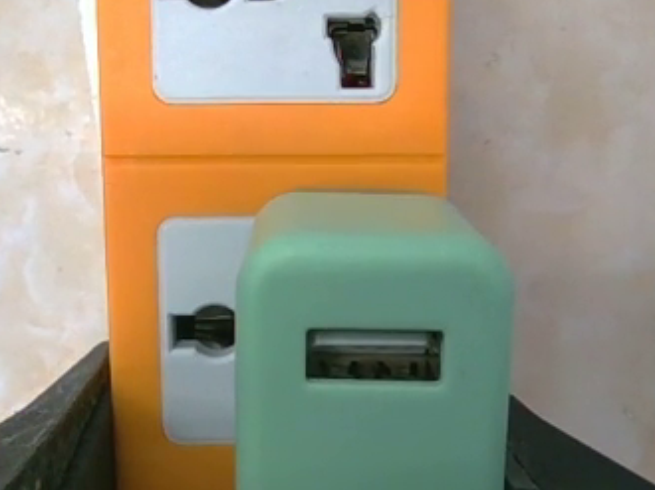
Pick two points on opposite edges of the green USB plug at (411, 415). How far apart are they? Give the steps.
Physical size: about 2.8 cm
Opposite edges: (237, 411), (507, 418)
Size in pixels = sqrt((507 - 237)^2 + (418 - 411)^2) = 270 px
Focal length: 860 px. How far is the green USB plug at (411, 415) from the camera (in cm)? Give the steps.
Depth = focal length * physical size / size in pixels = 860 * 2.8 / 270 = 8.9 cm
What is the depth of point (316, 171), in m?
0.119
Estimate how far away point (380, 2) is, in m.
0.115
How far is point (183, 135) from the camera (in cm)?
11.8
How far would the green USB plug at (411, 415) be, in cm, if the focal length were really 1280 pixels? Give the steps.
Depth = focal length * physical size / size in pixels = 1280 * 2.8 / 270 = 13.3 cm
